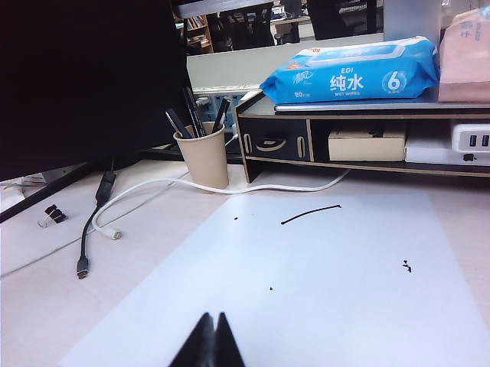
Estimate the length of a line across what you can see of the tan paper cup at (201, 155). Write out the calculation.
True span ≈ 6.1 cm
Endpoints: (183, 157), (225, 154)
Span in the image = √((225 − 183)² + (157 − 154)²) = 42 px
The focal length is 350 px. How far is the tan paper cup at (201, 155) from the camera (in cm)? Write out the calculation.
Distance from the camera = focal length × true span / span in the image = 350 × 6.1 / 42 = 50.8 cm
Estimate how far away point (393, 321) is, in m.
0.279
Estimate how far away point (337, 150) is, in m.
0.448
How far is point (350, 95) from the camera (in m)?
0.412
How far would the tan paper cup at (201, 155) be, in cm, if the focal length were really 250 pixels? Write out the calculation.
Distance from the camera = focal length × true span / span in the image = 250 × 6.1 / 42 = 36.3 cm
